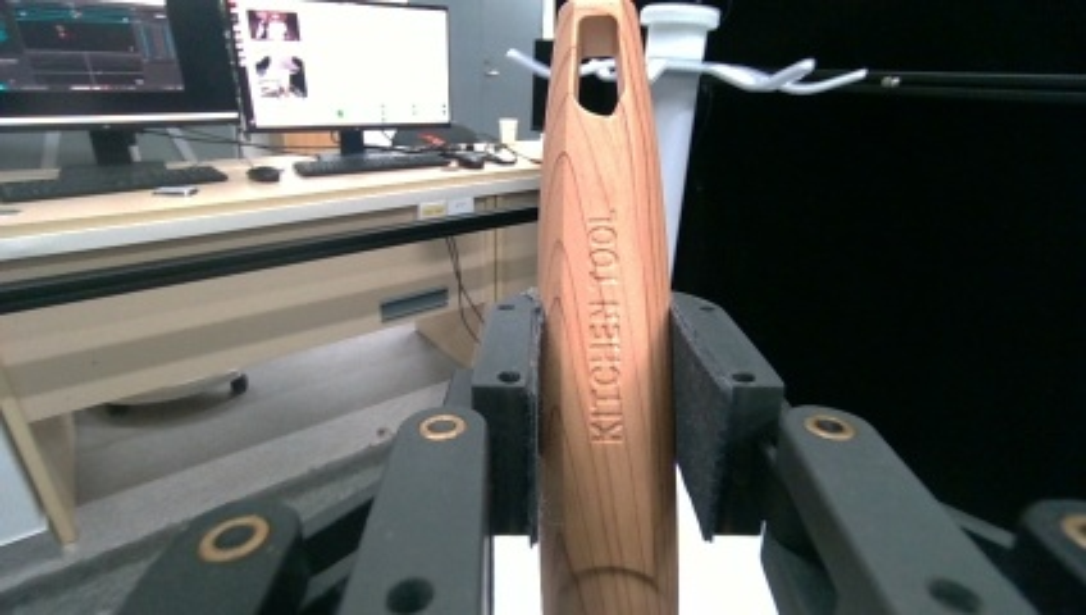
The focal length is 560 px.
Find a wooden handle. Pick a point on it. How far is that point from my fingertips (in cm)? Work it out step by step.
Where the fingertips would meet: at (590, 344), depth ≈ 11.4 cm
Wooden handle: at (608, 544), depth ≈ 8.6 cm
Ahead = object depth - fingertip depth = 8.6 - 11.4 = -2.8 cm
Right of the fingertips ≈ 0.1 cm
Down from the fingertips ≈ 2.9 cm
Straight-line distance = √(ahead² + right² + down²) = √((-2.8)² + 0.1² + 2.9²) = 4.0 cm
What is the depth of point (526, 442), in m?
0.079
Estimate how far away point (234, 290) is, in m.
1.371
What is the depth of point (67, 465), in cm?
145.6
